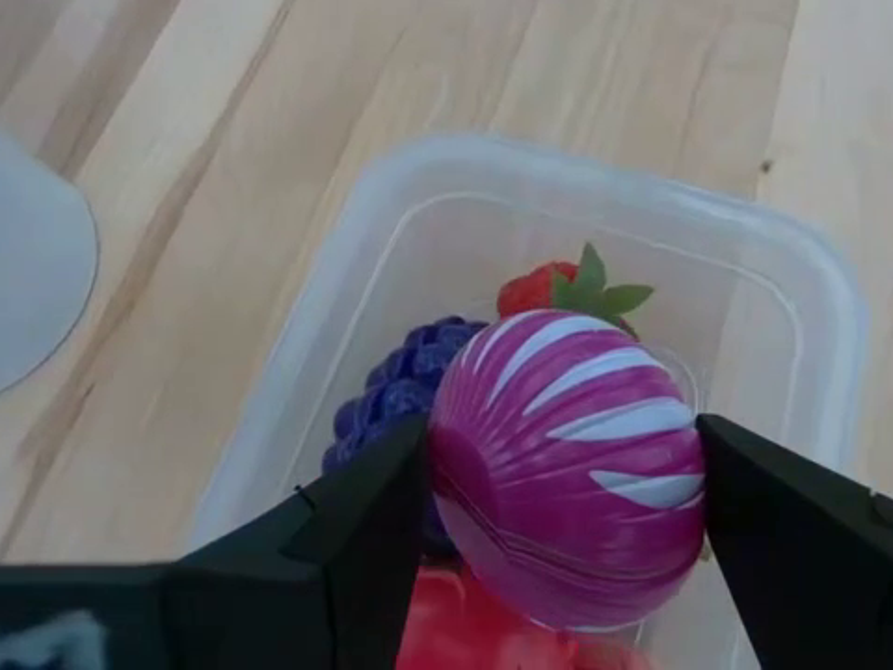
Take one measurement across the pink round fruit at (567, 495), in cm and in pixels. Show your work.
True span ≈ 5.0 cm
Opposite edges: (567, 313), (567, 628)
Span in the image = 628 - 313 = 315 px
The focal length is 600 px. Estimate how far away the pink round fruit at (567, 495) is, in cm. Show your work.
Depth = focal length · true span / span in the image = 600 · 5.0 / 315 = 9.5 cm
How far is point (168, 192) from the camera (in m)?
0.217
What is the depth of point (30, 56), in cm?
24.3
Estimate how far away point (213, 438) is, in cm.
18.7
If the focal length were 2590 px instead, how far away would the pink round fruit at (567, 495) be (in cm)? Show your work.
Depth = focal length · true span / span in the image = 2590 · 5.0 / 315 = 41.1 cm
